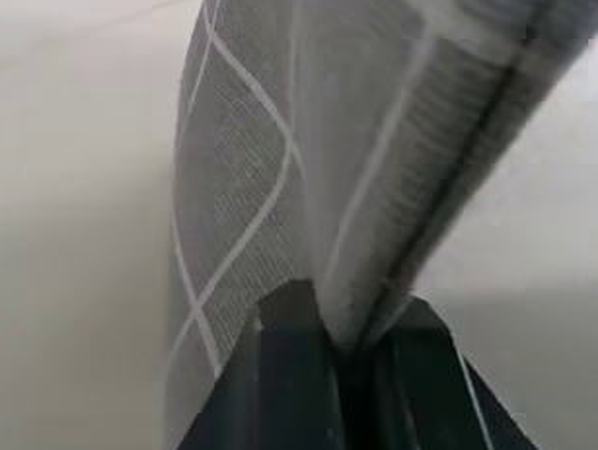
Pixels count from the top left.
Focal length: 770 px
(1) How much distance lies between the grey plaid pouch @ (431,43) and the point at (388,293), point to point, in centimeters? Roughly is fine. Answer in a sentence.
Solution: The point at (388,293) lies at a distance from the grey plaid pouch @ (431,43) of about 2cm.
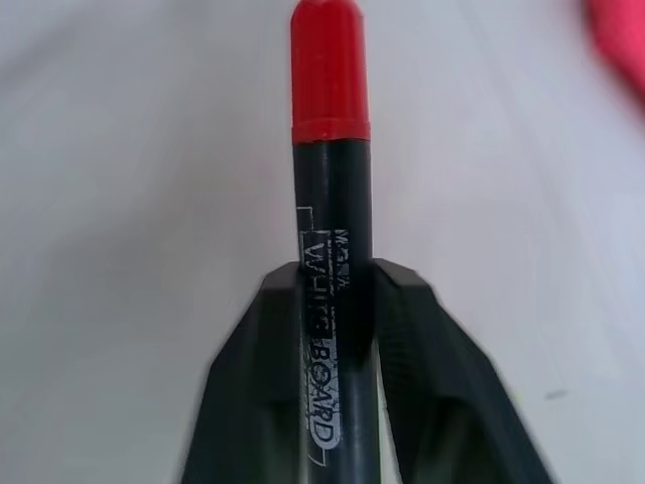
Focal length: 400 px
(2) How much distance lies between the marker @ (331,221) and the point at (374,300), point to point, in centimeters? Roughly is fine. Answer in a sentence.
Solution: The point at (374,300) lies at a distance from the marker @ (331,221) of about 2cm.
